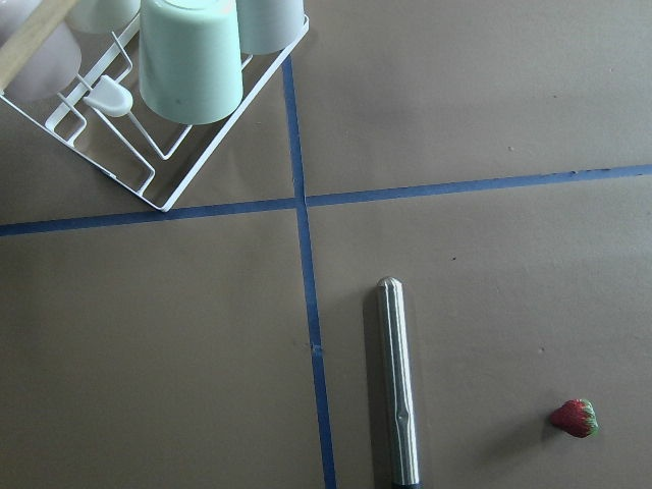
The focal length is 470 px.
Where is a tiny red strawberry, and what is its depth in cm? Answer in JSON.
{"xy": [576, 418], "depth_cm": 40.2}
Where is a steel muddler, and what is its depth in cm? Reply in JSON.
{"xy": [397, 387], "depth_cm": 40.6}
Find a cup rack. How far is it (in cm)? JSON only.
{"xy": [183, 153], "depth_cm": 43.2}
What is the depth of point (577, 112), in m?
0.462
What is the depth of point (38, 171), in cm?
42.3
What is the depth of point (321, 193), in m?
0.437
